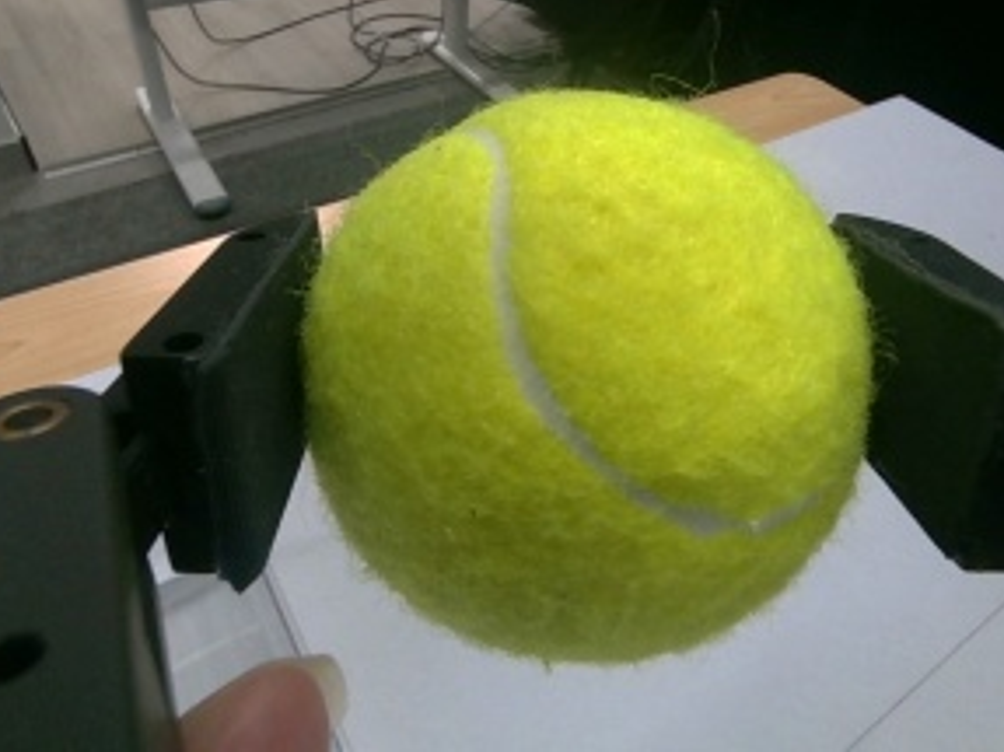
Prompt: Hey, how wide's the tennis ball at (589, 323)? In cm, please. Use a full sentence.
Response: The tennis ball at (589, 323) is roughly 6.6 cm across.

